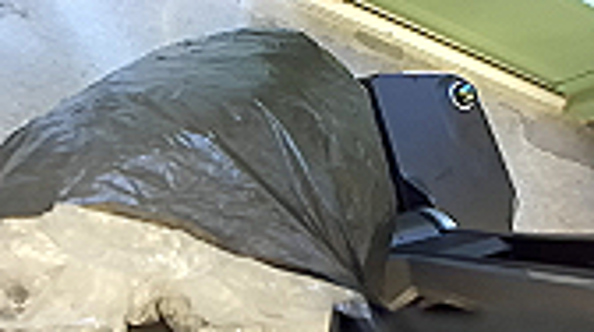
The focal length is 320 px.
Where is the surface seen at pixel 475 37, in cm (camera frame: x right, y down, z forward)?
(56.8, -41.3, 102.0)

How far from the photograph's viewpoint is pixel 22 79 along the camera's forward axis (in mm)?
638

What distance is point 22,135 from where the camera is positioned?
0.158 m

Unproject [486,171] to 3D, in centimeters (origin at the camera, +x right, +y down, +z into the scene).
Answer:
(34.2, 0.9, 57.9)

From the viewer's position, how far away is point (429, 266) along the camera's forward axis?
25.1 centimetres

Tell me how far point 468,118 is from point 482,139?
0.047m

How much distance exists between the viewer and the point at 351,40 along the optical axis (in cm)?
88.5

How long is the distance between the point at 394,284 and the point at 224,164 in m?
0.212

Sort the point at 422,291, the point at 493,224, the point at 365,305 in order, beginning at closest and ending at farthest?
the point at 365,305 < the point at 422,291 < the point at 493,224

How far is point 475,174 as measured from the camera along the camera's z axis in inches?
22.45

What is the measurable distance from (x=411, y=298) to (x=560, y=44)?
3.801 ft

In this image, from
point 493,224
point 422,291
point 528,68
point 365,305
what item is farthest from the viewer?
point 528,68

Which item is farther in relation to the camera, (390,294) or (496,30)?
(496,30)

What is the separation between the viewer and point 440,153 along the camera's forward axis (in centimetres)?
55.8

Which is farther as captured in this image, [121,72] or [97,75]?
[97,75]

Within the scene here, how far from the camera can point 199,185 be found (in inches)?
5.38

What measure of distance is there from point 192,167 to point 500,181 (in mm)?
609

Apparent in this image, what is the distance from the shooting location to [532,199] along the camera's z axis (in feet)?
3.497

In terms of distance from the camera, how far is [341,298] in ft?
0.412

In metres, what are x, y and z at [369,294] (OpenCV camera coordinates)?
(0.030, 0.053, 0.132)

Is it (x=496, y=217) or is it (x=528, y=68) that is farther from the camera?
(x=528, y=68)

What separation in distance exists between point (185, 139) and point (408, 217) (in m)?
0.348
